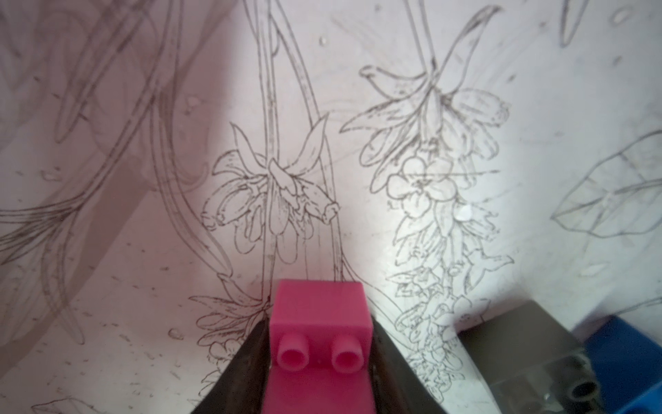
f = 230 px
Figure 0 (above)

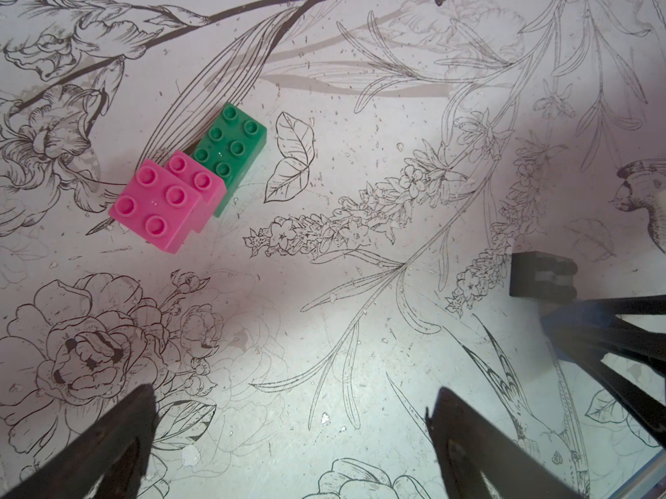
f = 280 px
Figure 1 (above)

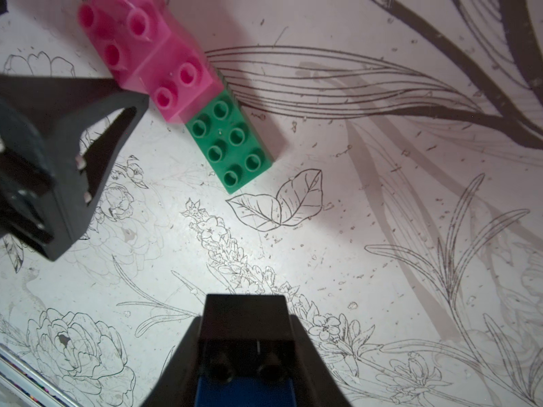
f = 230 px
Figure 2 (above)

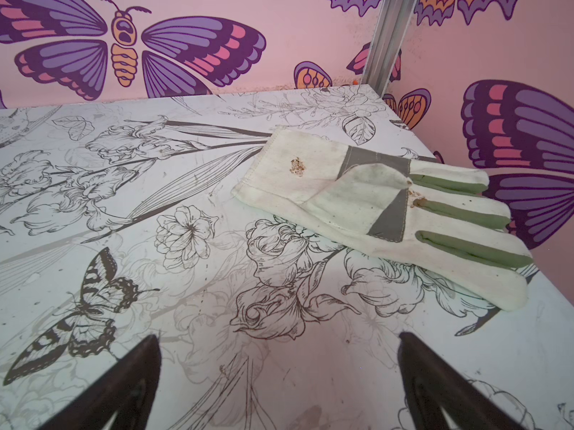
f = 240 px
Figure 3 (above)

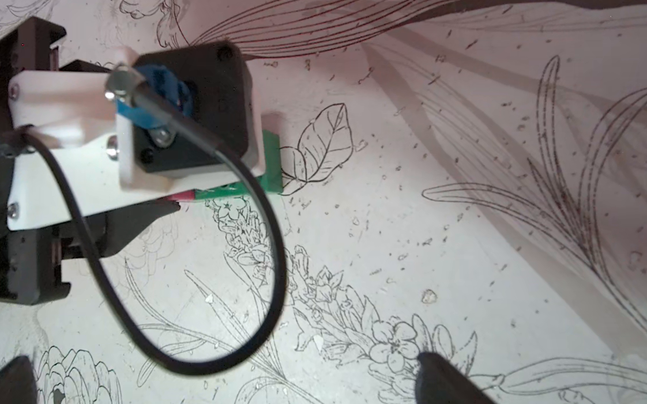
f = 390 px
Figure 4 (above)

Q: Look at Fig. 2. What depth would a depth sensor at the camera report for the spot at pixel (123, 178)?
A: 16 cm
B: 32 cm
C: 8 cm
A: A
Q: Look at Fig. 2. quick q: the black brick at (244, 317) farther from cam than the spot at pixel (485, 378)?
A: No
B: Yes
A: A
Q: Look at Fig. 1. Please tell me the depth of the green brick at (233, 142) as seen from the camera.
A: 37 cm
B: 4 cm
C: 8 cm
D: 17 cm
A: D
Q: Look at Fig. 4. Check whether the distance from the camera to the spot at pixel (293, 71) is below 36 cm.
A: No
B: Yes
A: B
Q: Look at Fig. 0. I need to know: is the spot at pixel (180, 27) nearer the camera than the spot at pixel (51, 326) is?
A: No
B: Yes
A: B
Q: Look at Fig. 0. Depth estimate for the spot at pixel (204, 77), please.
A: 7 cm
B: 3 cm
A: A
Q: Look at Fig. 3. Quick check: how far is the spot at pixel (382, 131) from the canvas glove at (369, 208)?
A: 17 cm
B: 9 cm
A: A
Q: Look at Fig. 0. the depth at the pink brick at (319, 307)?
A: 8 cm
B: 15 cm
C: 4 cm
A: A
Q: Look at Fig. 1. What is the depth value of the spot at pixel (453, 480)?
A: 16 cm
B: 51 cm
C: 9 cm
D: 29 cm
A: C
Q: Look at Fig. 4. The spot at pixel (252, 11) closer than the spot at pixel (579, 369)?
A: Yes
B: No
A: B
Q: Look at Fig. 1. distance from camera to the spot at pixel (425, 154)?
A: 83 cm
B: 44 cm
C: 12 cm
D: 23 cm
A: D
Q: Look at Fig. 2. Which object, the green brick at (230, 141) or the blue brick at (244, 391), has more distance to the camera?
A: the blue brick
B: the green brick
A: B
